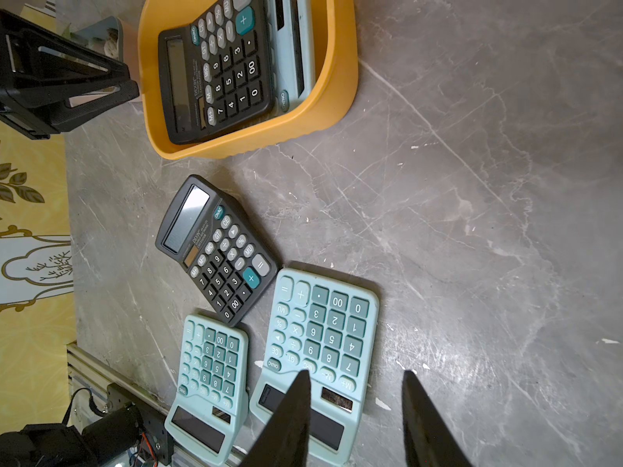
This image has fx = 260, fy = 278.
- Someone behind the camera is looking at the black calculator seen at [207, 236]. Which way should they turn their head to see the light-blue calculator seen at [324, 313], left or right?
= right
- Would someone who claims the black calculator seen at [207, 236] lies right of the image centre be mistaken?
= yes
